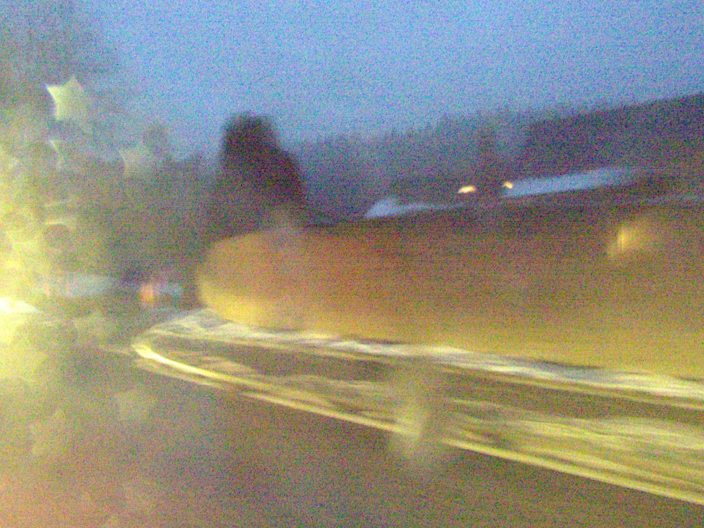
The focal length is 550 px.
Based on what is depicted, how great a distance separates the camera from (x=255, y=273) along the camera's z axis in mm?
10110

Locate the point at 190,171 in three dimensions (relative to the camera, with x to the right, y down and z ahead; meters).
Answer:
(-21.56, -11.99, 72.23)

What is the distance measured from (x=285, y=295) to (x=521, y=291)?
13.6 ft

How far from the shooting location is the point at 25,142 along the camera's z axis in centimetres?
2750

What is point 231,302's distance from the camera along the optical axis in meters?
11.6

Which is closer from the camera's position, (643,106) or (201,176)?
(643,106)

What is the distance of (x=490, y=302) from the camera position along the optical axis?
709 cm

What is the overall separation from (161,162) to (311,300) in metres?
69.2

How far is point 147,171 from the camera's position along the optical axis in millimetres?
71246

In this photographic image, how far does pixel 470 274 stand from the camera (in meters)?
7.26

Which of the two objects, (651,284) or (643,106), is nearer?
(651,284)

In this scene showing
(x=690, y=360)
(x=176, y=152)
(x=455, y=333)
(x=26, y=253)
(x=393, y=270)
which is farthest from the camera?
(x=176, y=152)

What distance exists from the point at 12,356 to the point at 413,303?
17.2 m

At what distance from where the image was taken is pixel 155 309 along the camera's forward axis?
140 feet

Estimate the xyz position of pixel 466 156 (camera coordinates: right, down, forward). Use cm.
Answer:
(145, -134, 708)

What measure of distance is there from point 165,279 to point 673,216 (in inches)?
2551

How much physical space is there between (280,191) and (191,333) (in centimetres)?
899

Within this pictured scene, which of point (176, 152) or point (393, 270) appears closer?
point (393, 270)

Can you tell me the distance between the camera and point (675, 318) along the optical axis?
19.1 ft

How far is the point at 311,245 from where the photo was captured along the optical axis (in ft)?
29.7

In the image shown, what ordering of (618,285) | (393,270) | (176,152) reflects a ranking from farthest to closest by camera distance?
(176,152)
(393,270)
(618,285)

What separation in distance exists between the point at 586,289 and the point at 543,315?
0.57 metres

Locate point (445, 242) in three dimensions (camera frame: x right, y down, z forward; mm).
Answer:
(1247, -287, 7498)
